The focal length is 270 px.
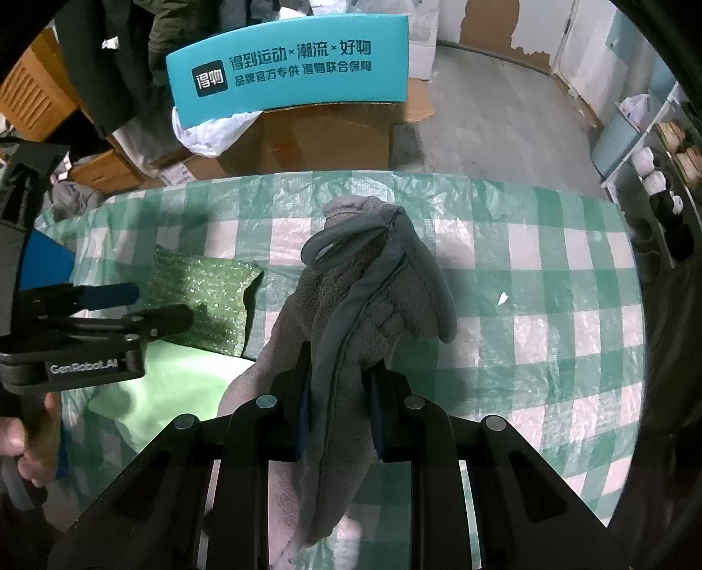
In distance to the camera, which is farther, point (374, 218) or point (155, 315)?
point (155, 315)

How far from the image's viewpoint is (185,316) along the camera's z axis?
0.506ft

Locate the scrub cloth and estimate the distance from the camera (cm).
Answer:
[205,293], 18.2 cm

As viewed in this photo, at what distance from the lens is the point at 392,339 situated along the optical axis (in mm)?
104

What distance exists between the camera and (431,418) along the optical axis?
68 mm

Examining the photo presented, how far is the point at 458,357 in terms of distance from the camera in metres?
0.165

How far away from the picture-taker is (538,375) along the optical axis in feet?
0.490

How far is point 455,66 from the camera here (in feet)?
2.662

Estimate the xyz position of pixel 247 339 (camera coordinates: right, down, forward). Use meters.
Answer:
(-0.066, 0.040, 0.184)

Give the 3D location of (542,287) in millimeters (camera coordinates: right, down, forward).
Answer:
(152, 3, 163)

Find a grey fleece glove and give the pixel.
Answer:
[373, 302]

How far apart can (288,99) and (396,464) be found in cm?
42.0

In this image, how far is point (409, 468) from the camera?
14.8cm

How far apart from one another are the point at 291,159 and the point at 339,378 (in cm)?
44.4

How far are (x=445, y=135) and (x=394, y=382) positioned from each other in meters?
0.806

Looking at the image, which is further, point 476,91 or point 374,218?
point 476,91

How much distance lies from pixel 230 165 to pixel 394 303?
0.487m

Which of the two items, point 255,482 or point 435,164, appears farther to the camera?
point 435,164

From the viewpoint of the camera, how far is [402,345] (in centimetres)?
17.2
